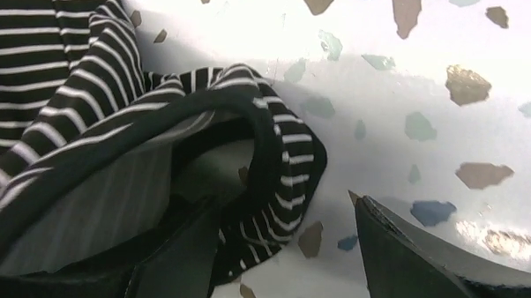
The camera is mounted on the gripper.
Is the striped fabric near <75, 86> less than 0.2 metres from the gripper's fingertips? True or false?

true

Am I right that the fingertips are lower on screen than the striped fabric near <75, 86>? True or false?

true

